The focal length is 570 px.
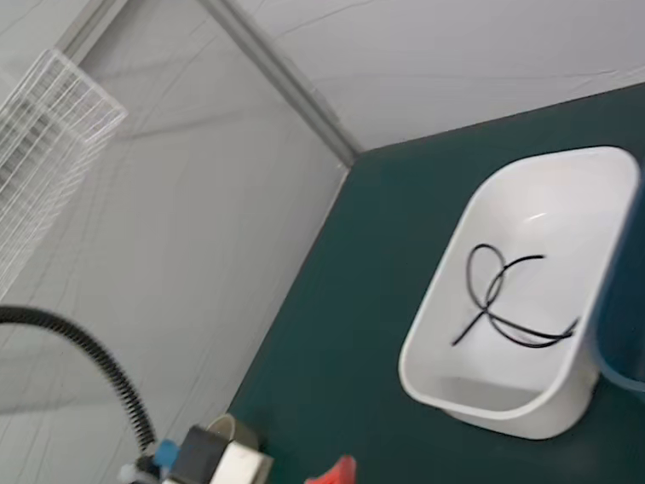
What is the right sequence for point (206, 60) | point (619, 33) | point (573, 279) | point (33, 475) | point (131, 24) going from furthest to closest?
point (206, 60) → point (131, 24) → point (33, 475) → point (619, 33) → point (573, 279)

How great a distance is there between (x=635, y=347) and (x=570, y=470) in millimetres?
99

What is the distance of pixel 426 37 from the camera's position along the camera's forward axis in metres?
0.731

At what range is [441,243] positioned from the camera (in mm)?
676

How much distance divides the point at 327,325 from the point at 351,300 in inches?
1.73

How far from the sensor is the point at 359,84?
85.9 cm

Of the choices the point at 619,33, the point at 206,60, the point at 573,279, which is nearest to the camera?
the point at 573,279

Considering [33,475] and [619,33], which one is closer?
[619,33]

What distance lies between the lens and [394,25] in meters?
0.740

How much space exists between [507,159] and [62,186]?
519 millimetres

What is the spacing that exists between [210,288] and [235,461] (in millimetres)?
539

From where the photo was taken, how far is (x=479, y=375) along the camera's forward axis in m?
0.518

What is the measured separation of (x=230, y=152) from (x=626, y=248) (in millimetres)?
583

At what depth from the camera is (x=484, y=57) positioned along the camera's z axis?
0.711 metres

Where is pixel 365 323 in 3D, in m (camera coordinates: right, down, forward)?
(0.054, 0.094, 0.688)

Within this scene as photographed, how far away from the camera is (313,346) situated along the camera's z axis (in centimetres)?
73.3

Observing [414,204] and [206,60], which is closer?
[414,204]

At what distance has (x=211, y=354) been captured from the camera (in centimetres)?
81.8

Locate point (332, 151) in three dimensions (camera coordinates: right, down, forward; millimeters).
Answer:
(21, -134, 971)

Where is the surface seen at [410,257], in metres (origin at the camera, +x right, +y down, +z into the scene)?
(0.110, 0.021, 0.704)

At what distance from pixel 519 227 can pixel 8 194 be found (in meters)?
0.553

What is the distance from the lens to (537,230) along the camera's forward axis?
0.568 metres

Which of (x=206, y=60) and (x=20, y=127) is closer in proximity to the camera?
(x=20, y=127)
